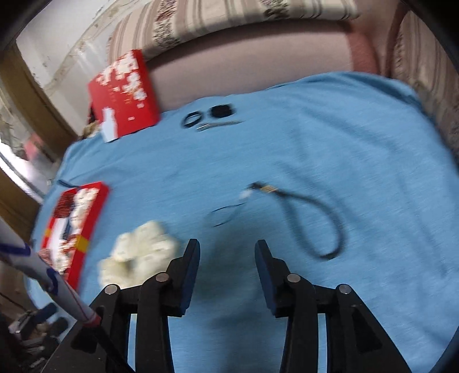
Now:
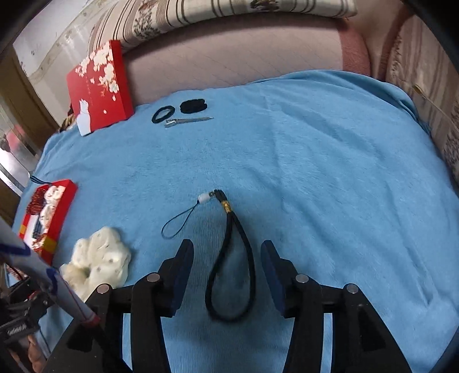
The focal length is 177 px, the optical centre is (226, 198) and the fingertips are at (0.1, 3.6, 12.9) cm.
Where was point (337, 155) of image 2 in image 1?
[356, 150]
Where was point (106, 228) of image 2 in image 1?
[152, 222]
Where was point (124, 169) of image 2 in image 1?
[161, 170]
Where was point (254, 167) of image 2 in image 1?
[287, 163]
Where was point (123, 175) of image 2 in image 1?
[160, 175]
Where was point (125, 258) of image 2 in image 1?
[177, 246]
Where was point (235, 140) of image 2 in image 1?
[266, 140]
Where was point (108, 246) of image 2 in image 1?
[155, 237]
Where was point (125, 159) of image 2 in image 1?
[160, 161]
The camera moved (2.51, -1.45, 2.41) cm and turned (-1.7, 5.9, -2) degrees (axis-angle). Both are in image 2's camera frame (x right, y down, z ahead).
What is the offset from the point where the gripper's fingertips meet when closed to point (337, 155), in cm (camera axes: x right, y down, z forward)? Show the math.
Match in image 1: (356, 150)
Lens distortion: too large to triangulate
Depth ≈ 16.9 cm
Right of the camera ≈ 12.7 cm
Down from the camera ≈ -4.8 cm
Offset = (right, down, depth) − fingertips = (12.7, -4.8, 16.9) − (0.1, 3.6, 12.9) = (12.6, -8.4, 4.0) cm
Would closing now pinch that exact spot? no
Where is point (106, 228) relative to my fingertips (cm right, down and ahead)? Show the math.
Match in image 1: (152, 222)
Lens distortion: too large to triangulate
Depth ≈ 16.2 cm
Right of the camera ≈ -13.4 cm
Down from the camera ≈ 3.4 cm
Offset = (right, down, depth) − fingertips = (-13.4, 3.4, 16.2) − (0.1, 3.6, 12.9) = (-13.5, -0.2, 3.3) cm
Would closing now pinch that exact spot? no
